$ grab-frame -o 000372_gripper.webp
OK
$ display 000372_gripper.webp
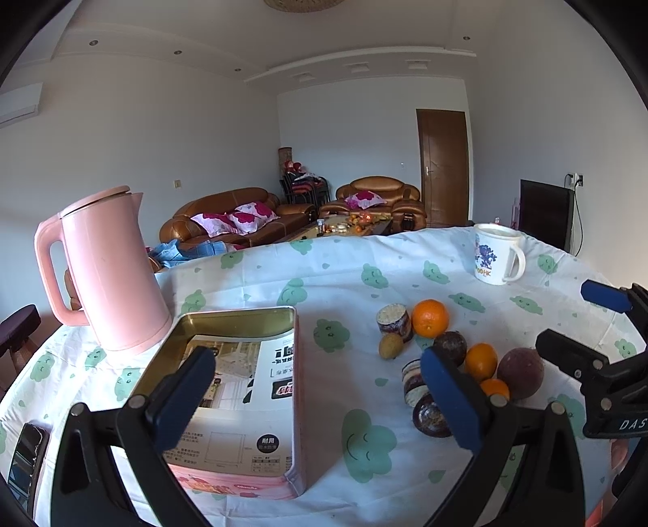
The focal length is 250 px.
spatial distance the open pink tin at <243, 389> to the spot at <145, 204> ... 9 feet
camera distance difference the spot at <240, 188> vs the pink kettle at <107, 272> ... 10 feet
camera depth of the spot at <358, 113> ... 12 feet
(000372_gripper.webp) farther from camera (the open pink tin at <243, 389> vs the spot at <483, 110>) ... the spot at <483, 110>
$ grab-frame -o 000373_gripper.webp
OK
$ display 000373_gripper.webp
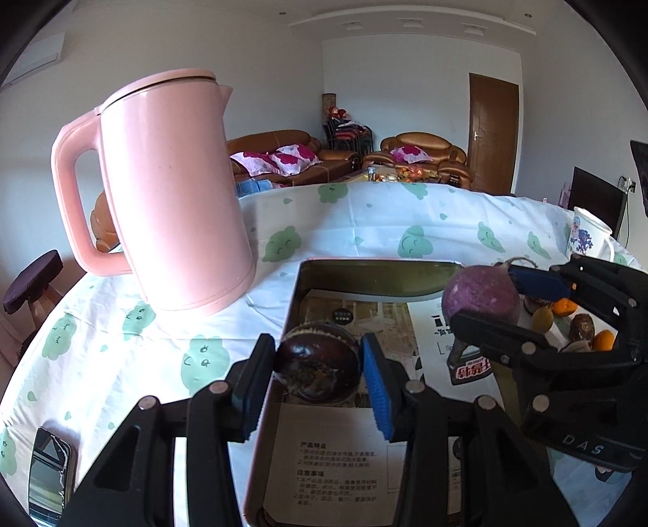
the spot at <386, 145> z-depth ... 11 feet
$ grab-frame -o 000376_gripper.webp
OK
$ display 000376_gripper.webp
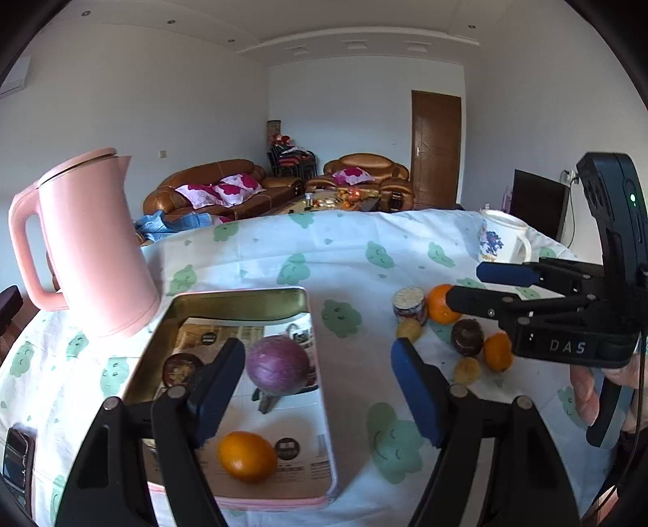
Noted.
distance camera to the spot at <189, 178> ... 8 feet
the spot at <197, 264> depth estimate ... 1 foot
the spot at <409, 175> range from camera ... 11 feet
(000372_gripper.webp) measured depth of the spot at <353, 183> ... 13 feet
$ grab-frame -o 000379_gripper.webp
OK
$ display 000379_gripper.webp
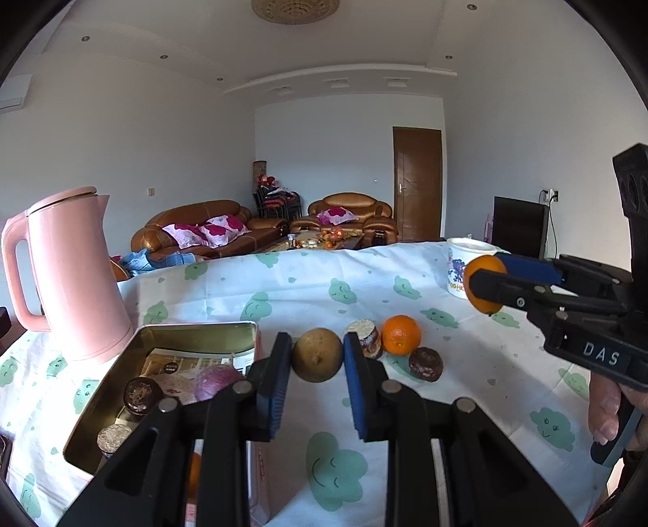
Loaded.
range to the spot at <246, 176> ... 13 feet
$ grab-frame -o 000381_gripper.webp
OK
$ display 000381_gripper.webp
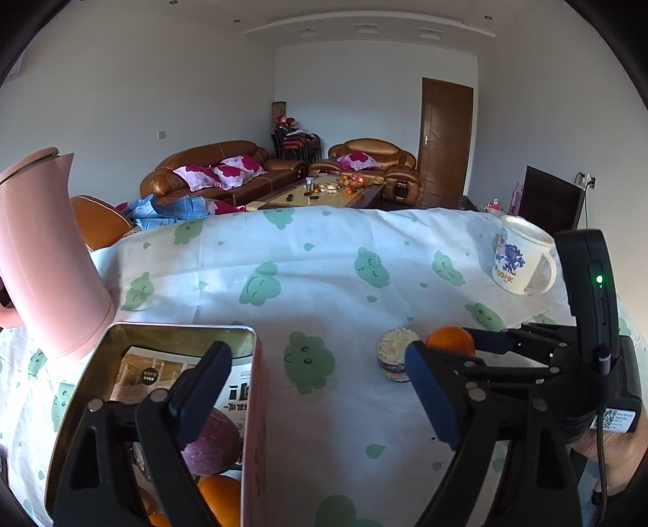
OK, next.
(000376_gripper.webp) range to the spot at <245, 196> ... 8 feet
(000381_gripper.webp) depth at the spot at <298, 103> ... 12 feet
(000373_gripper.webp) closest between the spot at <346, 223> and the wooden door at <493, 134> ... the spot at <346, 223>
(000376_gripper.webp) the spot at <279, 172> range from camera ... 13 feet
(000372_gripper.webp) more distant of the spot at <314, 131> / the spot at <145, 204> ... the spot at <314, 131>
